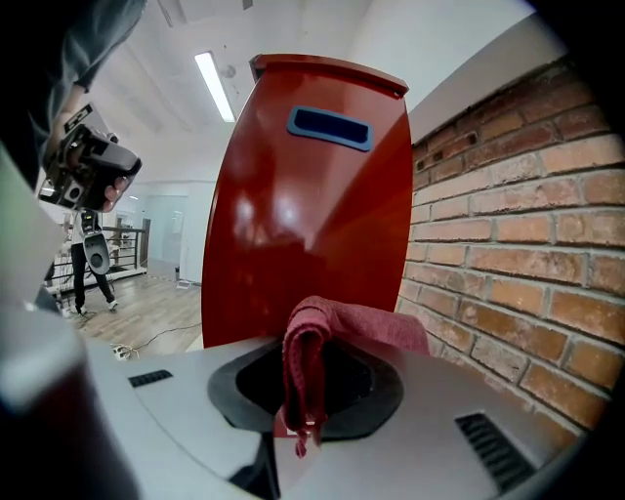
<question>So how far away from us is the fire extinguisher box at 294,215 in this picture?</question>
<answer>approximately 112 mm</answer>
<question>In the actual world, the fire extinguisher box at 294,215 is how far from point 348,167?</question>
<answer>approximately 62 mm</answer>
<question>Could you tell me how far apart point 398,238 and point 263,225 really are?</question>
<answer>approximately 119 mm</answer>
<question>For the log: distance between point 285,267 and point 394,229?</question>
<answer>approximately 101 mm</answer>
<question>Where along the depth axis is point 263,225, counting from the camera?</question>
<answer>approximately 111 mm</answer>
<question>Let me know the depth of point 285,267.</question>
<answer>approximately 116 mm</answer>
